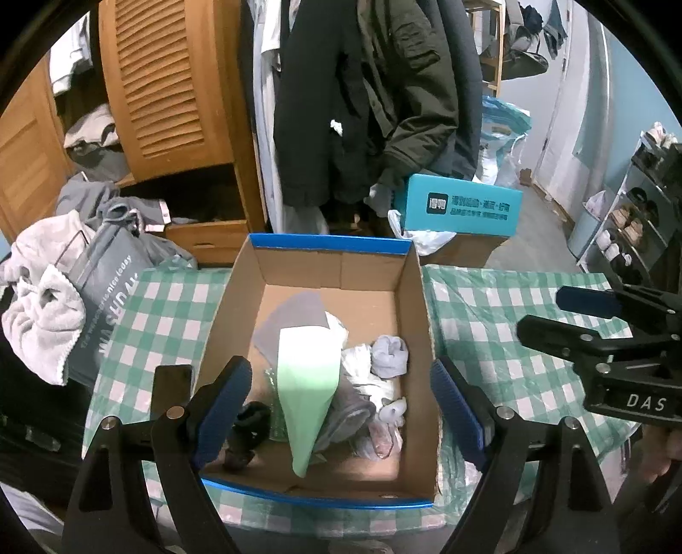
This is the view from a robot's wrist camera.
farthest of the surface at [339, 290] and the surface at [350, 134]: the surface at [350, 134]
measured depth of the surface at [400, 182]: 53.7 centimeters
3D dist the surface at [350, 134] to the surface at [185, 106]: 44.0 centimeters
